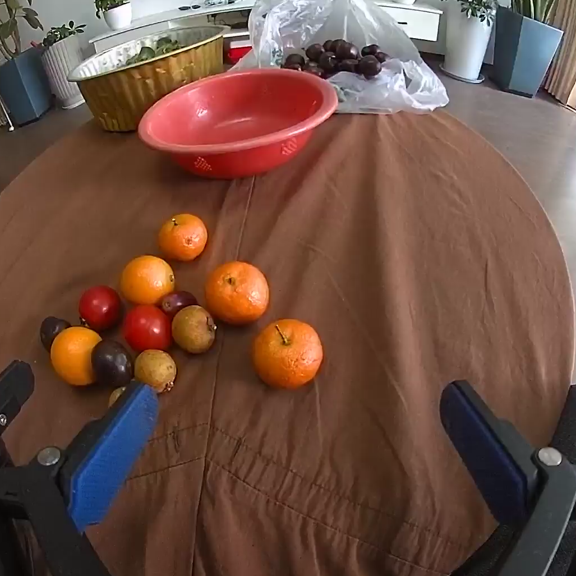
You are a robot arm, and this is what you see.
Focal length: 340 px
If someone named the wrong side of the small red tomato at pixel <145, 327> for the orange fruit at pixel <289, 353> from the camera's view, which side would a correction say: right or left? right
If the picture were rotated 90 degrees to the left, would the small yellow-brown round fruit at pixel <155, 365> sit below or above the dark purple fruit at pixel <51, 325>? above
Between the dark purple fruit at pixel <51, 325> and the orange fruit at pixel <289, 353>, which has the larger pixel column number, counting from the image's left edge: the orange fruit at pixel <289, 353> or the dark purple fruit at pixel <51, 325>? the orange fruit
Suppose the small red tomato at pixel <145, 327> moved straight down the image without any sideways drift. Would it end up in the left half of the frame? yes
